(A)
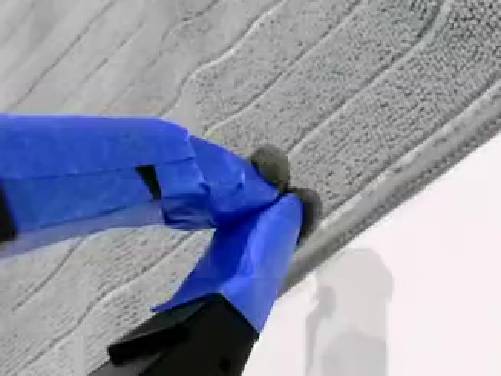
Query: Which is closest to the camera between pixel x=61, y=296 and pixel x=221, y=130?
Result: Pixel x=221, y=130.
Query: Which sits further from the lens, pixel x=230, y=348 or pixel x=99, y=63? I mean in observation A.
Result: Pixel x=99, y=63.
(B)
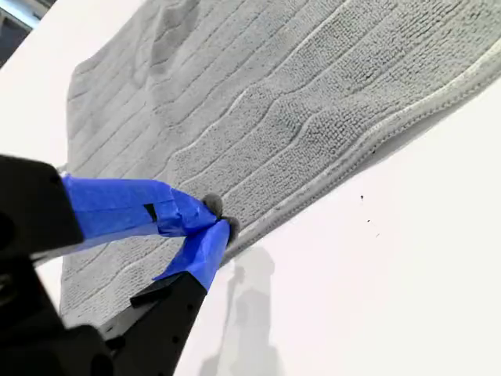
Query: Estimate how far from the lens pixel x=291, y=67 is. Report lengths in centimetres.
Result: 18.2 cm.
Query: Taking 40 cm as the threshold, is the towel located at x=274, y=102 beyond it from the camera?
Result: No.
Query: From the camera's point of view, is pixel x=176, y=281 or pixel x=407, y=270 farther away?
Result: Pixel x=407, y=270.
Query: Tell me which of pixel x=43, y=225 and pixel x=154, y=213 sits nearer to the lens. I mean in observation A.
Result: Pixel x=43, y=225.
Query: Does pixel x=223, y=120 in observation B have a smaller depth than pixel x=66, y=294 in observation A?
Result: Yes.
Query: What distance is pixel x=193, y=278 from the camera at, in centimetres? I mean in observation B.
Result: 10.2 cm.
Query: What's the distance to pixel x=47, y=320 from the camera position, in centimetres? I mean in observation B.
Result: 6.1 cm.
